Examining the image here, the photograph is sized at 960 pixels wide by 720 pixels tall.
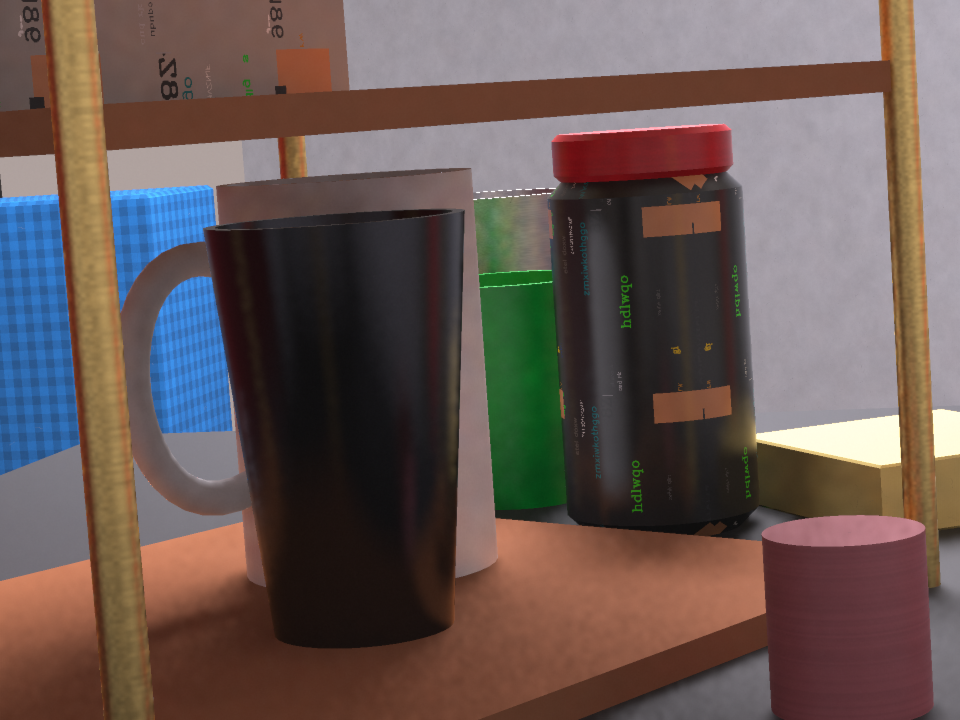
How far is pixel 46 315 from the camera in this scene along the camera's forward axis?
2064mm

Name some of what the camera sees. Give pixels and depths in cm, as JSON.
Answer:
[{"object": "cup", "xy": [348, 415], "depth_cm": 56.1}, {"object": "jar", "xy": [653, 330], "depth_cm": 71.5}]

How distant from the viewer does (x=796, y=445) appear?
2.476 feet

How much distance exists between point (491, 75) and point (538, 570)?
500.7 cm

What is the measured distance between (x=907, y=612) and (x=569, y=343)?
24.5 centimetres

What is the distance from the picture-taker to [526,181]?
5.565 m

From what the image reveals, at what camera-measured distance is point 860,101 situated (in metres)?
4.845

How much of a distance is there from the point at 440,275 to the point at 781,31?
4.502 metres

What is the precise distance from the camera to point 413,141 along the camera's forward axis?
5828mm

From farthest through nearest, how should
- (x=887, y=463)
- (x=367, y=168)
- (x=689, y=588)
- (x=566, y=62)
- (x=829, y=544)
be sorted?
(x=367, y=168) → (x=566, y=62) → (x=887, y=463) → (x=689, y=588) → (x=829, y=544)

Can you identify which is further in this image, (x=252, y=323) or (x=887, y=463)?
(x=887, y=463)

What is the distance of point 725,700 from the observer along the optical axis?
0.532 metres

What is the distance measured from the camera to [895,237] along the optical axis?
627 millimetres

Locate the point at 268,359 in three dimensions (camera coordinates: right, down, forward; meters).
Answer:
(-0.052, 0.000, 0.564)

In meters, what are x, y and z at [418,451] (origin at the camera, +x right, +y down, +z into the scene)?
(-0.015, 0.023, 0.570)

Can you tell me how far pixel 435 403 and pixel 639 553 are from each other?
4.74 inches

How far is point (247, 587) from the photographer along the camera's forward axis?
657 mm

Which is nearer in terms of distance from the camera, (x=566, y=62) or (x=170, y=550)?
(x=170, y=550)
